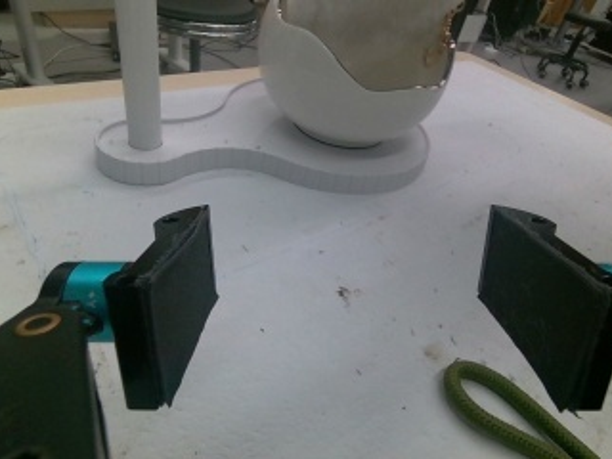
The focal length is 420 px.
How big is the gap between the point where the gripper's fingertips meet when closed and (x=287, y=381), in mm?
81

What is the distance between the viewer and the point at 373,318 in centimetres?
20.3

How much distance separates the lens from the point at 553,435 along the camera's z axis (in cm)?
16.7

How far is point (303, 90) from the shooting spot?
0.846 ft

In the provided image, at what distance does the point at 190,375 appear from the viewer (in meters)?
0.16

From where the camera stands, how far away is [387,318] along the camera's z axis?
0.20m

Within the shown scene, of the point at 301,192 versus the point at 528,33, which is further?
the point at 528,33

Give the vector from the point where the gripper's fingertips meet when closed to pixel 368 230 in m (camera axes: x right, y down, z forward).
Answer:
(0.027, -0.006, 0.144)

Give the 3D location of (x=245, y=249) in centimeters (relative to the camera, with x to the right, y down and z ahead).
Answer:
(-3.2, 1.1, 22.3)

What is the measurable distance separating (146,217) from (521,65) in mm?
3570

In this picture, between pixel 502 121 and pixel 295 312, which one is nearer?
pixel 295 312

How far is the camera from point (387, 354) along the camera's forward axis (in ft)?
0.62

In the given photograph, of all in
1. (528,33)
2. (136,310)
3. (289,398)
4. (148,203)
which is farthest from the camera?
(528,33)

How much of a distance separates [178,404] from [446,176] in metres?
0.26

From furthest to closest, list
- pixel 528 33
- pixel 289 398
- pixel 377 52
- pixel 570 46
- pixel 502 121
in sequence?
pixel 528 33, pixel 570 46, pixel 502 121, pixel 377 52, pixel 289 398

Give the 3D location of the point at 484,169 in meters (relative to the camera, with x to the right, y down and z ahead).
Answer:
(0.156, -0.053, 0.358)

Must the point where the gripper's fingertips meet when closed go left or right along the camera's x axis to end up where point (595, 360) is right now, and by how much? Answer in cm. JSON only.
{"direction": "right", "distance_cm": 3.9}

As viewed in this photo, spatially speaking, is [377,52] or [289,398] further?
[377,52]

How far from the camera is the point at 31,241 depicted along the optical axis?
19.9 cm

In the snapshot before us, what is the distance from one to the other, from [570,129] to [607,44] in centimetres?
401.7

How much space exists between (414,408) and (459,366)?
0.098ft

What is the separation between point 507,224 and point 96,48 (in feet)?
7.27

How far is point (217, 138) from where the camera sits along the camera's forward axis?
0.919 ft

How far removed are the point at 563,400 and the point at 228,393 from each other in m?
0.12

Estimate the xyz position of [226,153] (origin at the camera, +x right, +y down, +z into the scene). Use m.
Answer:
(-0.052, -0.050, 0.274)

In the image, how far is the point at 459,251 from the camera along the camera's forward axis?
0.846 ft

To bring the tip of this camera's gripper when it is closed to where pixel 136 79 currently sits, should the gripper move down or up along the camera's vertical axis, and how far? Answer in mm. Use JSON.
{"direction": "up", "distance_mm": 90}
